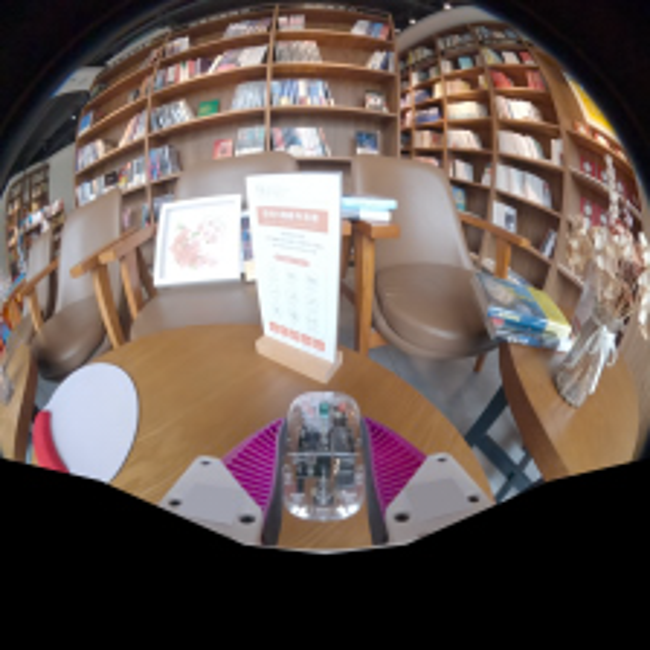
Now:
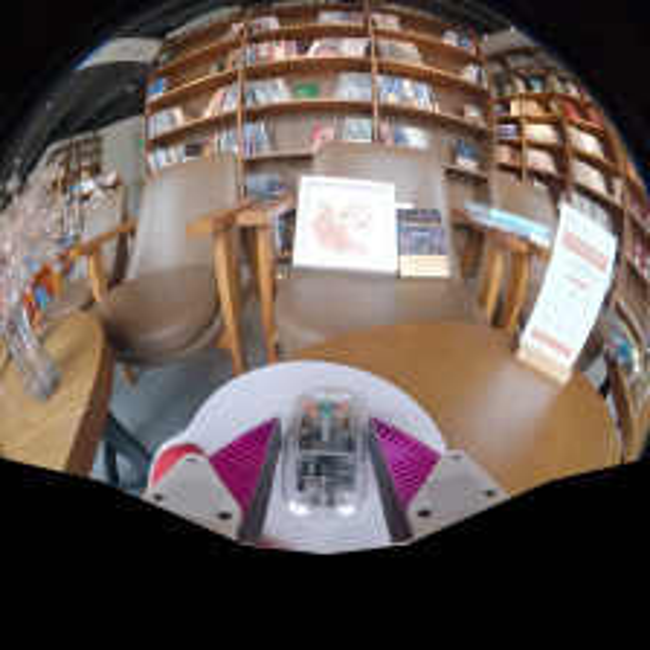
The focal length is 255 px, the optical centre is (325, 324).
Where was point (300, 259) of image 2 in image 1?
[160, 280]
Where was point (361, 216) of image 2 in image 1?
[211, 230]
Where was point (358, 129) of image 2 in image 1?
[251, 138]
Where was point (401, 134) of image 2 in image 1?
[294, 136]
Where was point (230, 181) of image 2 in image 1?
[116, 217]
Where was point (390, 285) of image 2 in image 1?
[228, 292]
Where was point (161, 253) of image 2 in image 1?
[75, 287]
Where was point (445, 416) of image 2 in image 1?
[150, 404]
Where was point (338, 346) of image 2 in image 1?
[118, 353]
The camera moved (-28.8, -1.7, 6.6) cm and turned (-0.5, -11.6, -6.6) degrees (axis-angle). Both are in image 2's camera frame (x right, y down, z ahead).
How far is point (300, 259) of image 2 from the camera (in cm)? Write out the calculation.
Match in image 1: (160, 280)
Lens distortion: too large to triangulate
Depth by eye ≈ 70.0 cm
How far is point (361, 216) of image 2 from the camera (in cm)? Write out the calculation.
Match in image 1: (211, 230)
Lens distortion: too large to triangulate
Depth by eye ≈ 71.0 cm
